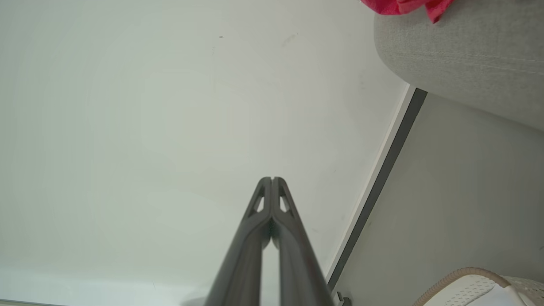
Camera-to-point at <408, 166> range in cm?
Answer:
68.2 cm
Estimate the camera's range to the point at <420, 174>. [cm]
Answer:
62.4 cm
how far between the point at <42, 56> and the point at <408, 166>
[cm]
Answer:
106.7 cm
